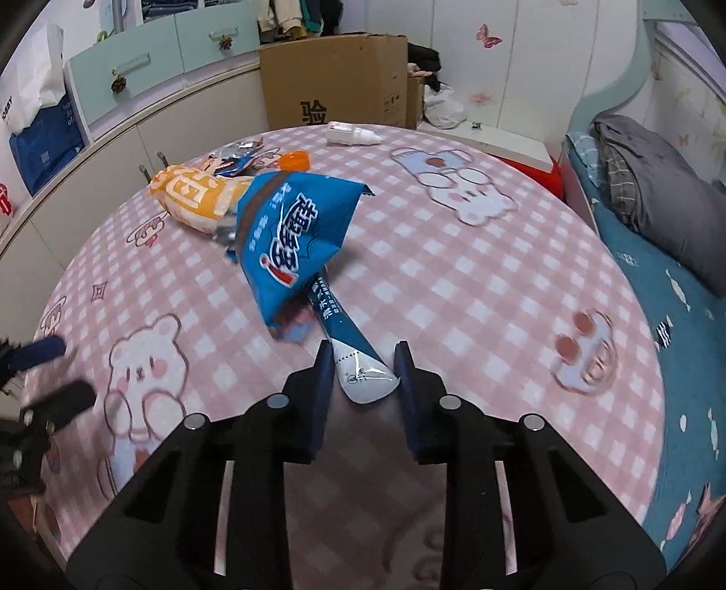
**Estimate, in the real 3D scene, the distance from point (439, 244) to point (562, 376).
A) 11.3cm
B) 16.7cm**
A) 11.3cm

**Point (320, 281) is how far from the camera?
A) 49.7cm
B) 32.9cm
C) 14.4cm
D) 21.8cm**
C) 14.4cm

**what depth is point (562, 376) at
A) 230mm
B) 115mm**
B) 115mm

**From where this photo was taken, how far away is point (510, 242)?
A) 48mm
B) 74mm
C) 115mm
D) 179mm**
D) 179mm

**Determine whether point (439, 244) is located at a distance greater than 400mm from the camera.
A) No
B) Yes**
A) No

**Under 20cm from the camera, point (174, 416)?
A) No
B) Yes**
B) Yes

